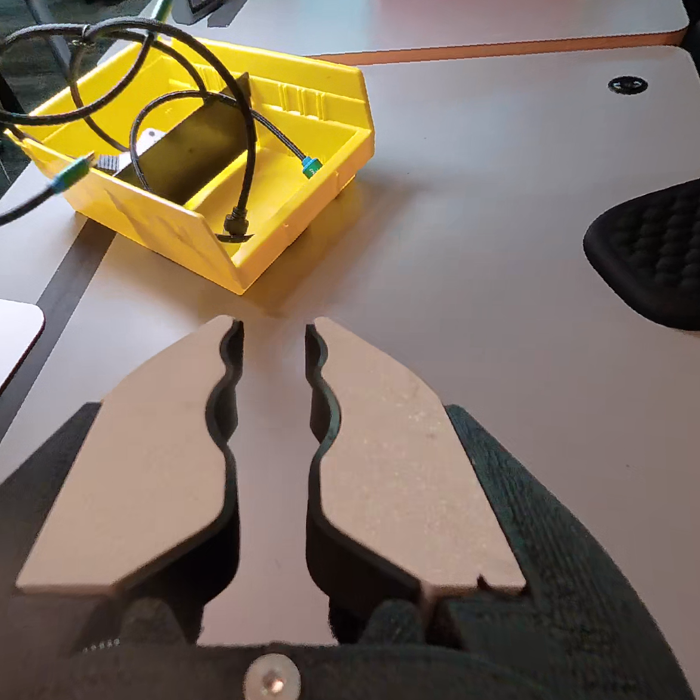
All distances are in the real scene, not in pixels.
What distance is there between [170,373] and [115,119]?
0.55 meters

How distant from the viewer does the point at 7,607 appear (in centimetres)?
5.3

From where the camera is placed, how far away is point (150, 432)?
8.2 cm

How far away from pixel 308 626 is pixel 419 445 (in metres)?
0.24

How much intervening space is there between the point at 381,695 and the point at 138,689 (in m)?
0.03

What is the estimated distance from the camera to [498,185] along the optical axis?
484 mm

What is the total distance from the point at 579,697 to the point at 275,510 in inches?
11.05

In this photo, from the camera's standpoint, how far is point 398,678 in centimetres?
5.1

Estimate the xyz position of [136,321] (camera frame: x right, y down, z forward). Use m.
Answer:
(-0.201, -0.027, 0.416)

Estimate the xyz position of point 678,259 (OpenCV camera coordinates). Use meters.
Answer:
(0.231, -0.066, 0.396)

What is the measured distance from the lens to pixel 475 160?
50.8cm

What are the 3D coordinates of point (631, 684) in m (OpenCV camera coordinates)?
(0.030, 0.037, 0.059)

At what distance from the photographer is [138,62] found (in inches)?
14.85

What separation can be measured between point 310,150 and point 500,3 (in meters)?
0.37

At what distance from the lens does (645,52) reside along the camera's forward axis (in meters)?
0.59

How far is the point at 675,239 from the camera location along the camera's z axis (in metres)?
0.41

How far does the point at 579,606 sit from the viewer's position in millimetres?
66
